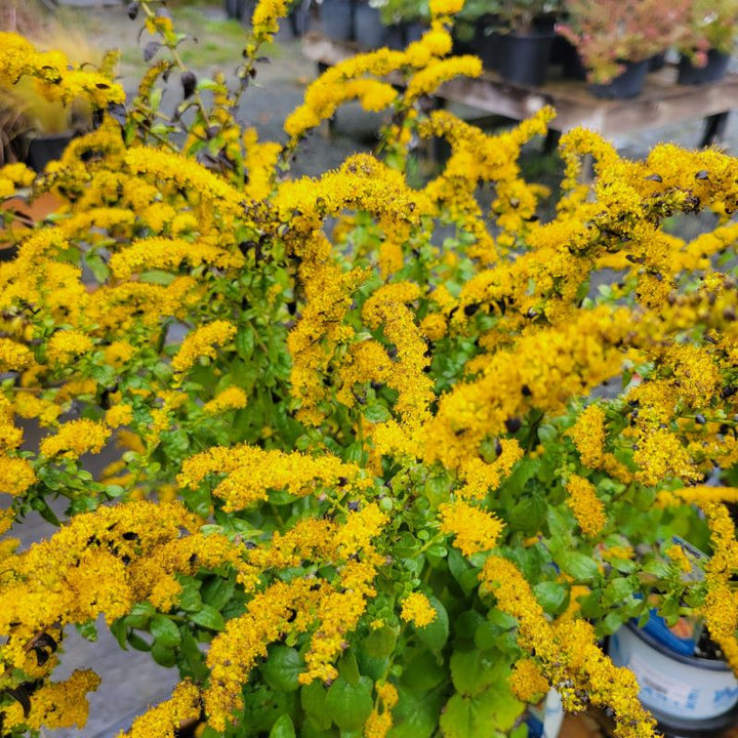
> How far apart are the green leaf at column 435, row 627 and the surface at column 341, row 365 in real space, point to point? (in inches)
7.0 in
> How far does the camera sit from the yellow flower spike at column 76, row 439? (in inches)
24.8 in
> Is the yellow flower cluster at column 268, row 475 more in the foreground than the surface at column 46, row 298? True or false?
True
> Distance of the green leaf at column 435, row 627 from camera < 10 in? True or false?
False
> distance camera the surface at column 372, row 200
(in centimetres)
59.0 cm
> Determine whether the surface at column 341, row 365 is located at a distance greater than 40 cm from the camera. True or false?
True
